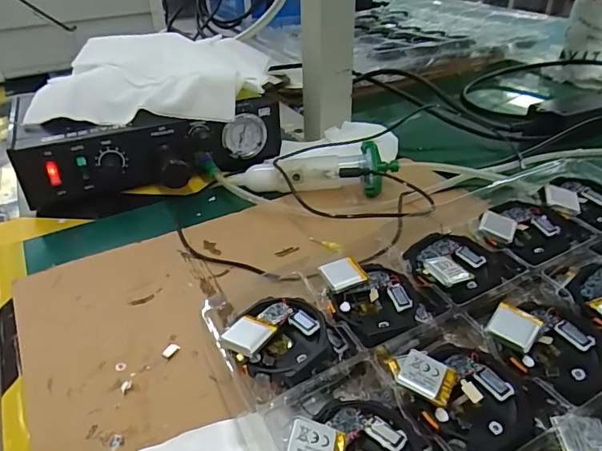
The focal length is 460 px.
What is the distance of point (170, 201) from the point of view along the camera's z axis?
0.426m

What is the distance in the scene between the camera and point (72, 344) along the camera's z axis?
280mm

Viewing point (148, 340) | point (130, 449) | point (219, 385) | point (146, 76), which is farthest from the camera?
point (146, 76)

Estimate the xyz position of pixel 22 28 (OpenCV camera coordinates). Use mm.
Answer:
(-412, -292, 683)

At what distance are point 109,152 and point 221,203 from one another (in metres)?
0.106

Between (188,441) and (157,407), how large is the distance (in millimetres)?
30

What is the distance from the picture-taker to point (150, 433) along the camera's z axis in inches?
9.19

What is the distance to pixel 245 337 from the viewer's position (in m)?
0.227

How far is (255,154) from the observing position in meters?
0.471

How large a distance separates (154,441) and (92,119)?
11.41 inches

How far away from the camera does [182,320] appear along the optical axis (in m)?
0.298

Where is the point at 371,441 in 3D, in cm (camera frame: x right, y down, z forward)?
(3.0, 9.3, 19.9)

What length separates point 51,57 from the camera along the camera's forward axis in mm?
705

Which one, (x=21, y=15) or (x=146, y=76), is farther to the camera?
(x=21, y=15)

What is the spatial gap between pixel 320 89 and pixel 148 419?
35.0 cm

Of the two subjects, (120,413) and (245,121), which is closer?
(120,413)

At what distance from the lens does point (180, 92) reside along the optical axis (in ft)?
1.374

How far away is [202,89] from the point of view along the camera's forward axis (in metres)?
0.417

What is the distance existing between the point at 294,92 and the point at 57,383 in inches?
18.26

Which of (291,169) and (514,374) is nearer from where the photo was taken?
(514,374)

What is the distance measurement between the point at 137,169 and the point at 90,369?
8.27 inches

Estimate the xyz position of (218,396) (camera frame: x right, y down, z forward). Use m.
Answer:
(-0.045, 0.092, 0.249)

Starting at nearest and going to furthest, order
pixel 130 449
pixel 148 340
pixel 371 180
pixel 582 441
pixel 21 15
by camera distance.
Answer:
pixel 582 441
pixel 130 449
pixel 148 340
pixel 371 180
pixel 21 15
